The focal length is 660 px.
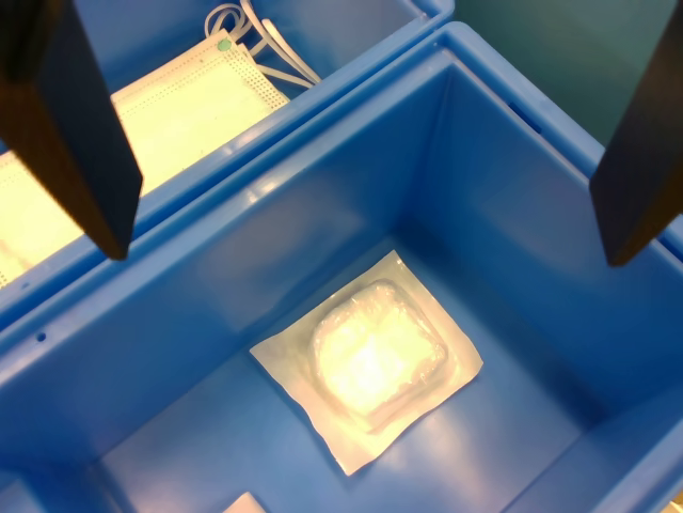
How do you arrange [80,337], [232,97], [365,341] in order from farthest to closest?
[232,97]
[365,341]
[80,337]

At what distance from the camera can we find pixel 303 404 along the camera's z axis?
0.299m

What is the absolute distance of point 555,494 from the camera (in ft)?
0.827

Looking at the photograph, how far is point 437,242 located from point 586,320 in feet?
0.302

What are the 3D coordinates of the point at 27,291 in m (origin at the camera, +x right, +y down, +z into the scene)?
(-0.094, 0.011, 0.197)

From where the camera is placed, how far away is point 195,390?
0.303m

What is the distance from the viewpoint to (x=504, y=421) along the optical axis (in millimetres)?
299

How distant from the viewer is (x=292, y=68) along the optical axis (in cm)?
35.5

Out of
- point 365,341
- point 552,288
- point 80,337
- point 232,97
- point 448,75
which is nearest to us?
point 80,337

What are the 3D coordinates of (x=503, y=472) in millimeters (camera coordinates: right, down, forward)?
(69, 95, 290)

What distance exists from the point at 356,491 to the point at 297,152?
15.3cm

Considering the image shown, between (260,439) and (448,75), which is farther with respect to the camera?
(260,439)

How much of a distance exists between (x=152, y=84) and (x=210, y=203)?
0.166 metres

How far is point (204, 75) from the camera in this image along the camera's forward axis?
35.4 centimetres

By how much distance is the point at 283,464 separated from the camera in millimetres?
290

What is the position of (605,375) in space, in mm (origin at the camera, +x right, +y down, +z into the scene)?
(109, 50, 278)

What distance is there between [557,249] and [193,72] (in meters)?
0.215

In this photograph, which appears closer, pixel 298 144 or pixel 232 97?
pixel 298 144

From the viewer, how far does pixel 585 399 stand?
299mm

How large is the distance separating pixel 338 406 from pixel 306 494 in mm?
39

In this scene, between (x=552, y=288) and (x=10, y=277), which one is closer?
(x=552, y=288)

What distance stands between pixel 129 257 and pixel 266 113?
164mm

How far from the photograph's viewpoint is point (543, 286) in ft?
0.899
